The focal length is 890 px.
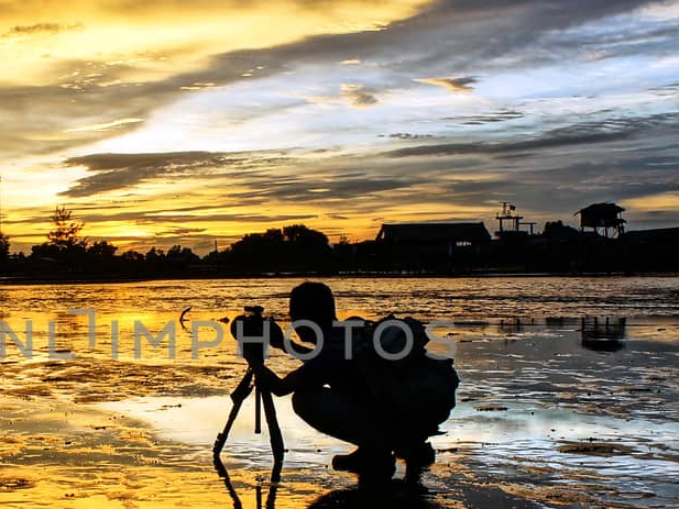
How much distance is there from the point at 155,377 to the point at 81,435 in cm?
509

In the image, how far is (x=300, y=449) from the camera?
29.5ft

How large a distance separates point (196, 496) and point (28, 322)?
2422cm

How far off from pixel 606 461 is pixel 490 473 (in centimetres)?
124

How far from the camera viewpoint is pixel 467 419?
10703mm

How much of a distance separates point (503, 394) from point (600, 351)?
6575mm

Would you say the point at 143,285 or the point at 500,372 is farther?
the point at 143,285

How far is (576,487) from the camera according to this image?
7.45m

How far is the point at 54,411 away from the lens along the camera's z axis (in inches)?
427

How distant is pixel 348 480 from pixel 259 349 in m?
1.50

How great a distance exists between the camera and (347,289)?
179 feet

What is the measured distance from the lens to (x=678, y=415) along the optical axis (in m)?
11.1

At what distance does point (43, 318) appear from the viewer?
31.4 metres

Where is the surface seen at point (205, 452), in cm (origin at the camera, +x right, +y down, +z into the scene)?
(-134, 197, 860)

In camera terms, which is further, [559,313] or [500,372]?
[559,313]

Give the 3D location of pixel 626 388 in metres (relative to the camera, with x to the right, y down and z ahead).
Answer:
(3.99, 1.95, 13.30)

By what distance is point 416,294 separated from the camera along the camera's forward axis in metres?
46.9

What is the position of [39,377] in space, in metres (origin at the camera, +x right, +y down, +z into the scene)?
(-5.05, 2.07, 14.26)

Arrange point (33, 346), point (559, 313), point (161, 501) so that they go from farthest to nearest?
point (559, 313) > point (33, 346) > point (161, 501)

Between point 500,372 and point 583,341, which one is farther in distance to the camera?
point 583,341

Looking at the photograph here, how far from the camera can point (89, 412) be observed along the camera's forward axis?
425 inches

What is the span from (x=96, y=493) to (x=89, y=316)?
2658 centimetres

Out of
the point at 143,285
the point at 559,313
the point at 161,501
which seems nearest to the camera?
the point at 161,501
